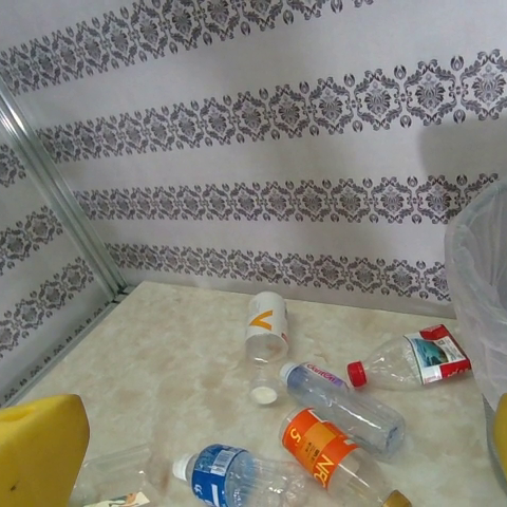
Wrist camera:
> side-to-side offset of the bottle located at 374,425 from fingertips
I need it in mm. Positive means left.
-100
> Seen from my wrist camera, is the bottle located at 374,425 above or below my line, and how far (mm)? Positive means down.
310
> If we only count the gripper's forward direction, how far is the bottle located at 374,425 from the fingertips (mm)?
278
